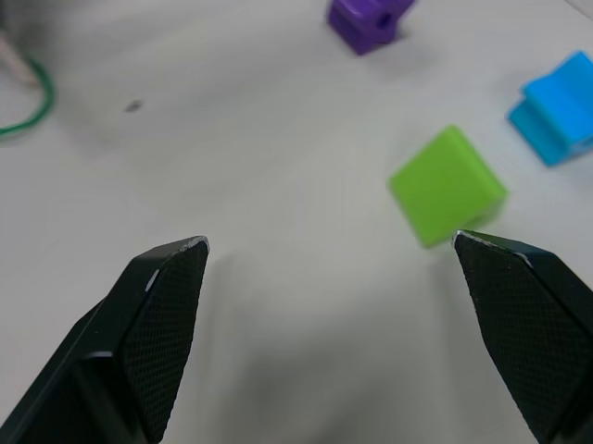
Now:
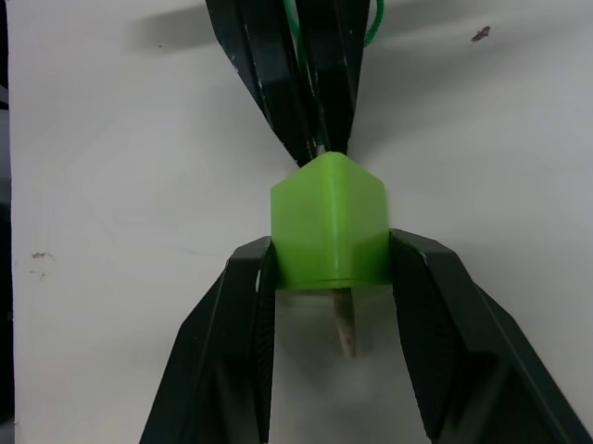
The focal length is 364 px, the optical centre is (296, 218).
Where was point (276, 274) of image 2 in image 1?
on the gripper
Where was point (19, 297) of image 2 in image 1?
out of view
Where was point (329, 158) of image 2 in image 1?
out of view
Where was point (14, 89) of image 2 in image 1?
out of view
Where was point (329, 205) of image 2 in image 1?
out of view
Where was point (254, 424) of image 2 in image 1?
on the gripper
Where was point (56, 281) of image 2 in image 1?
out of view
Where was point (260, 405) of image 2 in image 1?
on the gripper
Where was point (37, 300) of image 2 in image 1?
out of view
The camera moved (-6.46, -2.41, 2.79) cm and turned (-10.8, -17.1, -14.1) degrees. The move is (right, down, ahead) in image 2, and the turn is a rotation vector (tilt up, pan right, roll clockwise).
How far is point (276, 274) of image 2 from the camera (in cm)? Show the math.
In image 1: it moves with the camera, so can't triangulate
Depth by eye ≈ 9.2 cm
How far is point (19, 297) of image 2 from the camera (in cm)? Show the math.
In image 1: out of view, so can't triangulate
Depth by eye ≈ 10.7 cm
